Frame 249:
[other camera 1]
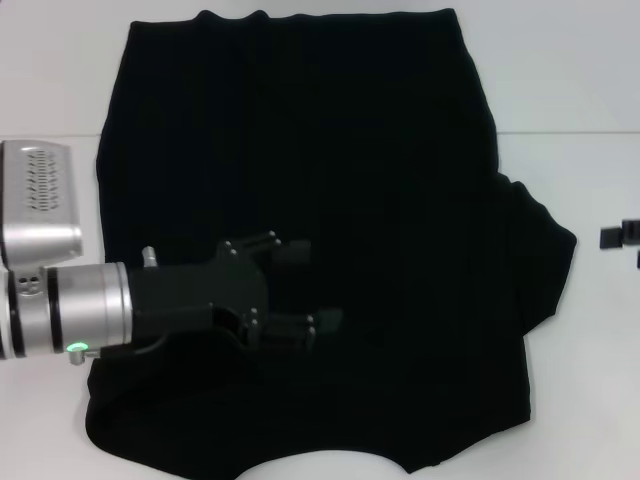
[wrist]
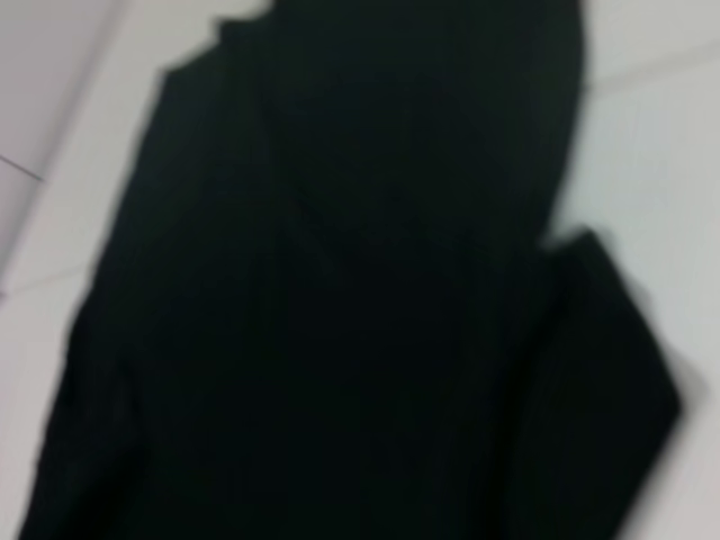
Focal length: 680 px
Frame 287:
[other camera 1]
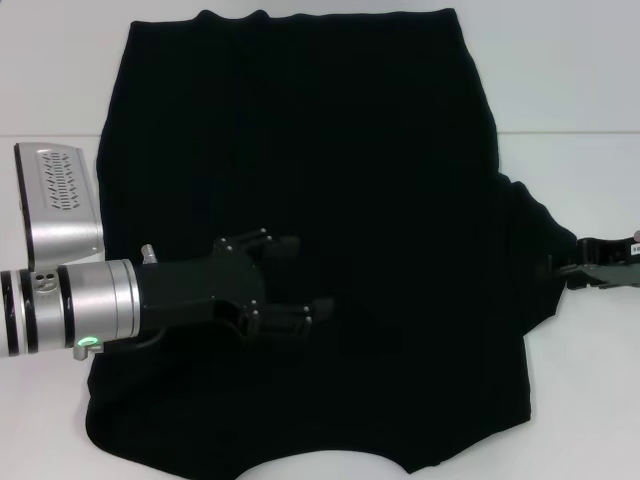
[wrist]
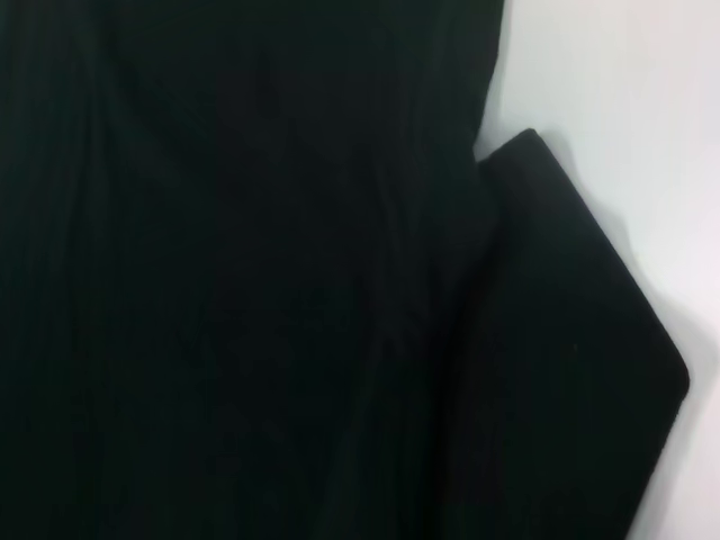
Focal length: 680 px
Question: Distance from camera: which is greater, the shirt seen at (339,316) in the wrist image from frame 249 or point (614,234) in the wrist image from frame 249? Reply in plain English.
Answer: Given the shirt seen at (339,316) in the wrist image from frame 249 and point (614,234) in the wrist image from frame 249, the farther one from the lens is the shirt seen at (339,316) in the wrist image from frame 249.

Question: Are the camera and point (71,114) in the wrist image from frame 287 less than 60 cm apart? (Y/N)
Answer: Y

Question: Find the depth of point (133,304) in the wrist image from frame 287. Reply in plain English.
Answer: Measured from the camera, point (133,304) in the wrist image from frame 287 is 32.7 cm away.

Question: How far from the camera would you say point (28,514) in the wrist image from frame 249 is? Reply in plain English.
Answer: The image puts point (28,514) in the wrist image from frame 249 at a depth of 53.2 cm.

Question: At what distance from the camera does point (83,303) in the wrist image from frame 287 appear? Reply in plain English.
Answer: The z-distance from the camera to point (83,303) in the wrist image from frame 287 is 34.6 cm.

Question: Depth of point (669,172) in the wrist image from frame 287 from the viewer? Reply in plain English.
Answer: The camera is separated from point (669,172) in the wrist image from frame 287 by 22.6 cm.

